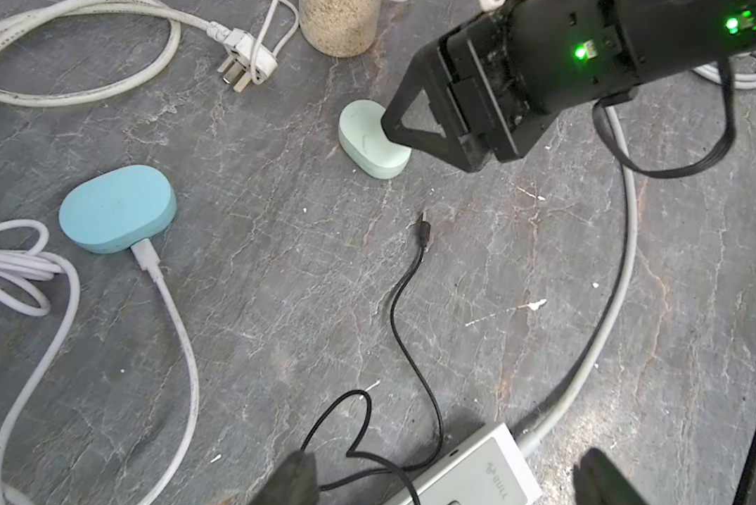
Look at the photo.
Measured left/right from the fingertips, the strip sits 1.7 cm right.
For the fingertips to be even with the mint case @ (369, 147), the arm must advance 27.0 cm.
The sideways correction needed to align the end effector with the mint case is 5.6 cm left.
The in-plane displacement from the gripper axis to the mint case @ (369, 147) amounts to 5.6 cm left and 4.2 cm down.
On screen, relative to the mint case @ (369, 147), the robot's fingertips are lower.
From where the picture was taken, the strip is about 26.6 cm away.
